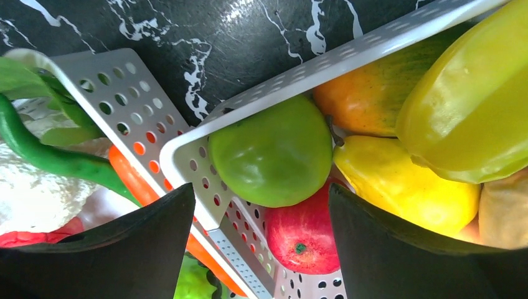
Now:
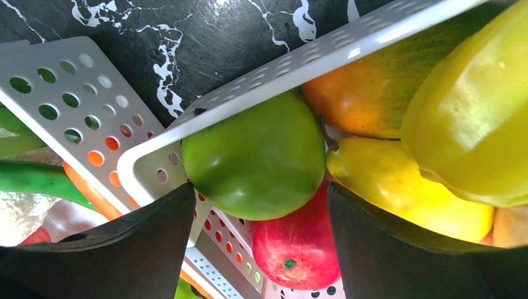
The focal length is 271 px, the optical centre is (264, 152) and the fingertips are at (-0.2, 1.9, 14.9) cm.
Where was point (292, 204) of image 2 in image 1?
[304, 192]
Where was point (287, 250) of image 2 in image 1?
[299, 234]
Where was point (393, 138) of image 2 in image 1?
[391, 136]
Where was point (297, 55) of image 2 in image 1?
[310, 65]
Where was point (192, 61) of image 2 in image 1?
[218, 70]
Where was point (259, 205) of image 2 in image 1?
[275, 193]
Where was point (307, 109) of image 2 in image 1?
[317, 111]
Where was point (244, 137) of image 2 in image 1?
[265, 131]
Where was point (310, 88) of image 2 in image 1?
[320, 93]
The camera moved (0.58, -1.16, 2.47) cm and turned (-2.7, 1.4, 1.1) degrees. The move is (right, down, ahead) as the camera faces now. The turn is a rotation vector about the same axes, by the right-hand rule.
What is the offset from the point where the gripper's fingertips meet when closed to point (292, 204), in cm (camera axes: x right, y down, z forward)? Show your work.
Match in image 1: (304, 192)
Lens distortion: small
Without the rotation = (304, 192) rotated by (2.7, -1.4, -1.1) degrees = (298, 178)
Shift in y = 178 - 204 = -26 px
Pixels from centre = 178 - 152 = 26 px
Depth = (focal length * move down - pixels from centre * move ahead) / shift = (271 * (-1.16) - 26 * 2.47) / (-26) = (-314.36 - 64.22) / (-26) = -378.58 / (-26) = 14.6 cm
Right of the camera = (x - centre x) * depth / focal length = (292 - 264) * 14.6 / 271 = 1.5 cm
Down from the camera = (y - centre y) * depth / focal length = (204 - 152) * 14.6 / 271 = 2.8 cm
From the fingertips = (right, down, depth) - fingertips = (1.5, 2.8, 14.6) - (-0.2, 1.9, 14.9) = (1.7, 0.9, -0.3) cm
Between the fingers? yes
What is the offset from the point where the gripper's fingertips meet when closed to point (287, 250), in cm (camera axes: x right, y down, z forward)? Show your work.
Match in image 1: (299, 234)
Lens distortion: small
Without the rotation = (299, 234) rotated by (2.7, -1.4, -1.1) degrees = (293, 219)
Shift in y = 219 - 250 = -31 px
Pixels from centre = 219 - 152 = 67 px
Depth = (focal length * move down - pixels from centre * move ahead) / shift = (271 * (-1.16) - 67 * 2.47) / (-31) = (-314.36 - 165.49) / (-31) = -479.85 / (-31) = 15.5 cm
Right of the camera = (x - centre x) * depth / focal length = (287 - 264) * 15.5 / 271 = 1.3 cm
Down from the camera = (y - centre y) * depth / focal length = (250 - 152) * 15.5 / 271 = 5.6 cm
From the fingertips = (right, down, depth) - fingertips = (1.3, 5.6, 15.5) - (-0.2, 1.9, 14.9) = (1.5, 3.7, 0.6) cm
Between the fingers? no
